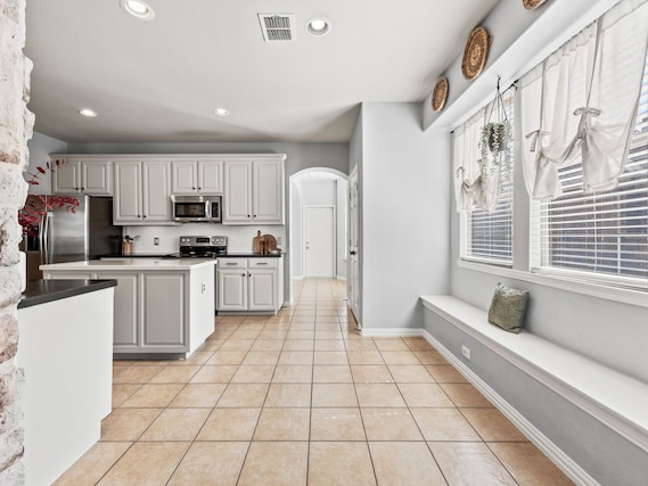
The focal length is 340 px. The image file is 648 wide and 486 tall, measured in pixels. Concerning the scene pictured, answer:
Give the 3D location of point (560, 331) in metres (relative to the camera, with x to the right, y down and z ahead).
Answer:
(1.41, 0.53, 2.05)

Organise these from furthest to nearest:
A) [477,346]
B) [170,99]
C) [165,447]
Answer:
[170,99]
[477,346]
[165,447]

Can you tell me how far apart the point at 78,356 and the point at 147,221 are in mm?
3793

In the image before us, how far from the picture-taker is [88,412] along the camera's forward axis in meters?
1.75

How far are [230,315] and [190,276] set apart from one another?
2009mm

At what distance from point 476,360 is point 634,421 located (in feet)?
4.32

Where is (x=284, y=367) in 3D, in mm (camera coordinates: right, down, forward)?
(-346, 1070, 2936)

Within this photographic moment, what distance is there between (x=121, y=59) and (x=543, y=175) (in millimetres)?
3378

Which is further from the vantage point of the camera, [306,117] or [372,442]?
[306,117]

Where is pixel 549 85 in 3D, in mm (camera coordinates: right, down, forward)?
(1406, -981, 2142)

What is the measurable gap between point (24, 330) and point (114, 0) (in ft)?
6.93

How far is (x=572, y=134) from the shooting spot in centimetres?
190

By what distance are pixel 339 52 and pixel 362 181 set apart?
1.35 meters

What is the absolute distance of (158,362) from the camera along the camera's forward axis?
3.07 meters

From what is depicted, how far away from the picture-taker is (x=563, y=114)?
194 centimetres

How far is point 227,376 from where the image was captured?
275 centimetres

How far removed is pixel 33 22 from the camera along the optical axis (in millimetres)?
2397

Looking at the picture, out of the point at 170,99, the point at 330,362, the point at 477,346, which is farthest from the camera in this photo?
the point at 170,99

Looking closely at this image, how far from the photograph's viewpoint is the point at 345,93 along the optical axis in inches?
141

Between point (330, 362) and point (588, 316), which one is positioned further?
point (330, 362)

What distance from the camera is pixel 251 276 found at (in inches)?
190

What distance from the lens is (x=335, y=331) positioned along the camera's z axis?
4.01m
